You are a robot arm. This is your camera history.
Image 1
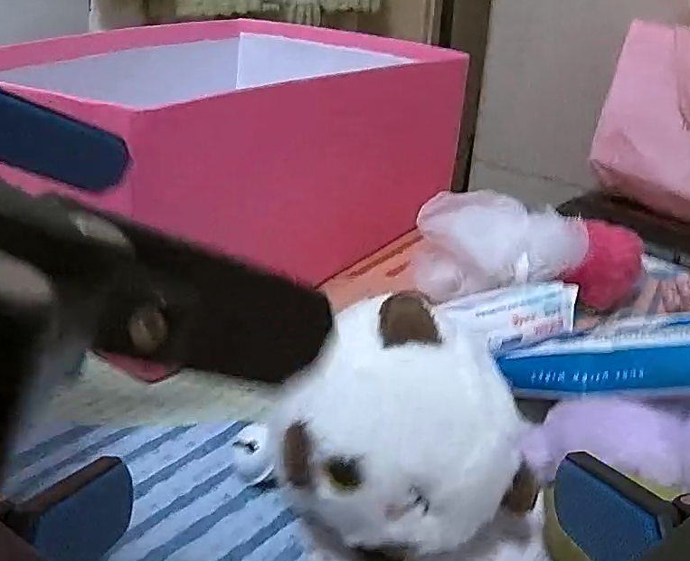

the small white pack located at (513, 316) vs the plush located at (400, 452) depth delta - 0.120m
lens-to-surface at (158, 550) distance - 0.175m
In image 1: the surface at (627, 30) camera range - 0.968m
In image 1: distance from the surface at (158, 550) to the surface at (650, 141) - 0.910m
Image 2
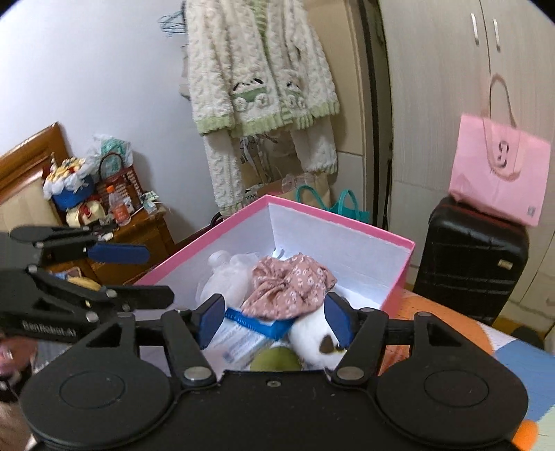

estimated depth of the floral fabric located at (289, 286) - 0.250m
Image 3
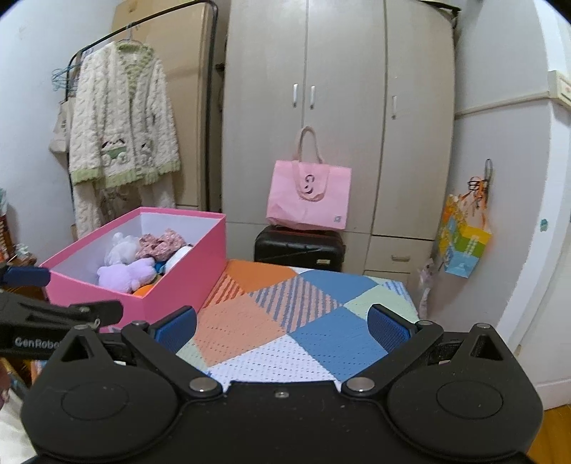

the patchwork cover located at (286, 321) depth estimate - 0.392m
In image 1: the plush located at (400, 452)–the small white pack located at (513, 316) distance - 0.135m
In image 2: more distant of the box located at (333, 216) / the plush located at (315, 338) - the box
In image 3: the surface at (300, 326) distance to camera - 0.382m
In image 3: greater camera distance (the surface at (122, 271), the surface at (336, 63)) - the surface at (336, 63)
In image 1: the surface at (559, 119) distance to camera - 1.079m
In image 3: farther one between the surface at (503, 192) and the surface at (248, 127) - the surface at (248, 127)
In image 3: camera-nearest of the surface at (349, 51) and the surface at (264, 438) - the surface at (264, 438)
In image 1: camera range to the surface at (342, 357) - 0.163m
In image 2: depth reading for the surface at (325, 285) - 0.248m
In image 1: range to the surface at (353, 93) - 0.301m
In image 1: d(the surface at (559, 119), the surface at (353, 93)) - 0.876m
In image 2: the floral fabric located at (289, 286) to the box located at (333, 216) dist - 0.094m
